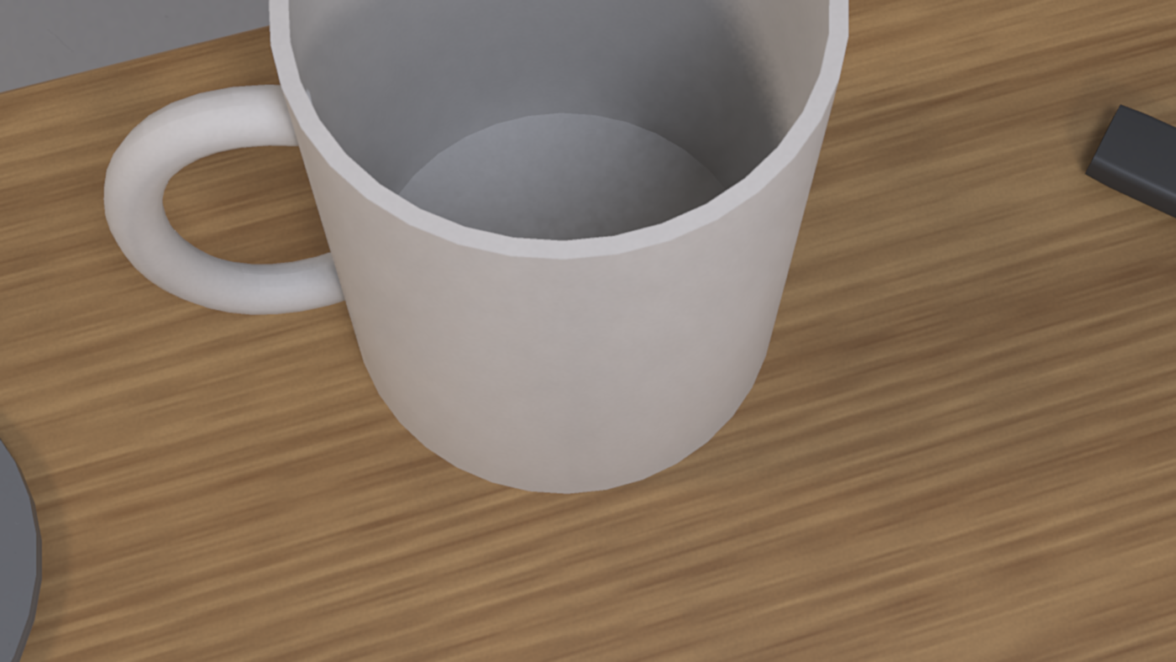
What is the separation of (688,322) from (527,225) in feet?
0.308

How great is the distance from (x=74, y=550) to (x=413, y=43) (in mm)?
123

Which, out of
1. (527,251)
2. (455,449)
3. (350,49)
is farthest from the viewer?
(455,449)

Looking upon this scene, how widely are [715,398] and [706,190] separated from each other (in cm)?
6.1

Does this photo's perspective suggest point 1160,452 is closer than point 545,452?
No

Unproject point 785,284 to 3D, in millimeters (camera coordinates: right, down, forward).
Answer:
(43, -10, 370)

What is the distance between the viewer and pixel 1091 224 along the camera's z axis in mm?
376

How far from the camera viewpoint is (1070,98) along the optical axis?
1.275 feet

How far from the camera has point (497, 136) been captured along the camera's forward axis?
0.379m

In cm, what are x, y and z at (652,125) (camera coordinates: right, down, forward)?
(1.4, -4.5, 37.7)

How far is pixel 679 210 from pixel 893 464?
2.81 inches

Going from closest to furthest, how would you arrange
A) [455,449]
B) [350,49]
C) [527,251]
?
[527,251] → [350,49] → [455,449]

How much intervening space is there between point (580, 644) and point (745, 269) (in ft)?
0.317

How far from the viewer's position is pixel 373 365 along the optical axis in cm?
34.0

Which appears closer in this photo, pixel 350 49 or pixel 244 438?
pixel 350 49

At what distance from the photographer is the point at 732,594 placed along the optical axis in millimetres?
342

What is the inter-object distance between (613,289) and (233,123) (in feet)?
0.224

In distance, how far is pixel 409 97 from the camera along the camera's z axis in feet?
1.143

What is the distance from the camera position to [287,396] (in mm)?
359

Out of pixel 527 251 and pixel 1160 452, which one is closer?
pixel 527 251

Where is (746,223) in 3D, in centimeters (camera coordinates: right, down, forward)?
(2.4, -1.7, 26.2)

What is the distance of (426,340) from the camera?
0.293 metres

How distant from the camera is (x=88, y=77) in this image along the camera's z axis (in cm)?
38.9
